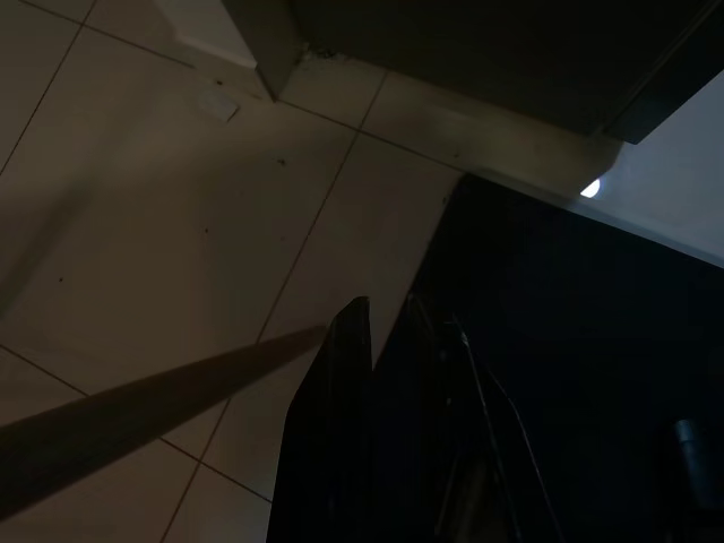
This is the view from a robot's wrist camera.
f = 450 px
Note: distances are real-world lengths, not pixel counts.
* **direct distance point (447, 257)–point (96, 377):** 66.7 cm
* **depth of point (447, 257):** 76.9 cm
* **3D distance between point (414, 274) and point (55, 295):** 67.7 cm
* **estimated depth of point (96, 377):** 82.1 cm
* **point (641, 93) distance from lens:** 58.7 cm
